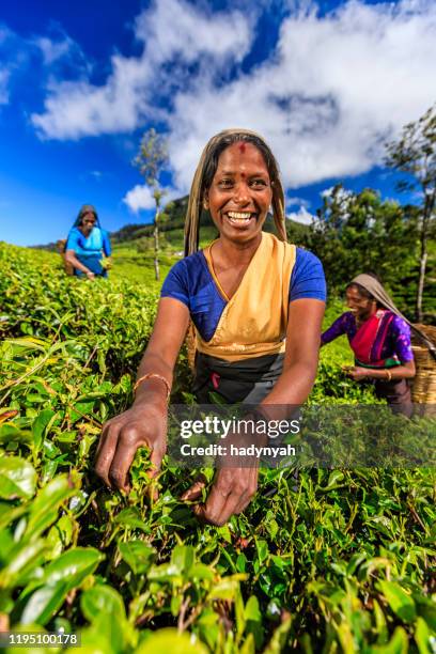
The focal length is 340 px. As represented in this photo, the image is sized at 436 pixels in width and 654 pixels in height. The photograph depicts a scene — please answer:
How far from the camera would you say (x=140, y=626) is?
633 millimetres

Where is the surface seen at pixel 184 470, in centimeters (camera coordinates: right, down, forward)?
(-11, 46, 108)

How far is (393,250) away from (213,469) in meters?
32.0

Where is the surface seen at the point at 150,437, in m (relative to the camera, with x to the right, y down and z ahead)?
(-0.20, 0.33, 1.01)

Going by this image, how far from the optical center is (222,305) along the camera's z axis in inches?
83.7

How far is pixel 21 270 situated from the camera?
11.5ft

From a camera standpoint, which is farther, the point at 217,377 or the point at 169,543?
the point at 217,377

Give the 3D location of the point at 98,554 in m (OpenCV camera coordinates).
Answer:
(-0.19, 0.36, 0.54)

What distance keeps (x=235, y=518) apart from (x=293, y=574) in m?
0.20

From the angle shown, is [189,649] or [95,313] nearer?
[189,649]

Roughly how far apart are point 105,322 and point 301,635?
6.96 ft

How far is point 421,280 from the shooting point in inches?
928

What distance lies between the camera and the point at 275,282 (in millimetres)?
2051

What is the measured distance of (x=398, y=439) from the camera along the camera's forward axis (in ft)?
6.23

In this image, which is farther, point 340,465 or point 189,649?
point 340,465

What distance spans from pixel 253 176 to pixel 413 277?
47358mm

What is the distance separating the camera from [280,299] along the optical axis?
2.05 metres

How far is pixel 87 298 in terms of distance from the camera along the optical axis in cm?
274

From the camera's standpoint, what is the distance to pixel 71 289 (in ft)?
9.30

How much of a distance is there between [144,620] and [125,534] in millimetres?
180

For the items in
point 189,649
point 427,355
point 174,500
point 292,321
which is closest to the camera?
point 189,649

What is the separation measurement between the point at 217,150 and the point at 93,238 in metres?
5.04

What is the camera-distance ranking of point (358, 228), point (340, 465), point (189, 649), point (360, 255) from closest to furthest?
point (189, 649) → point (340, 465) → point (360, 255) → point (358, 228)
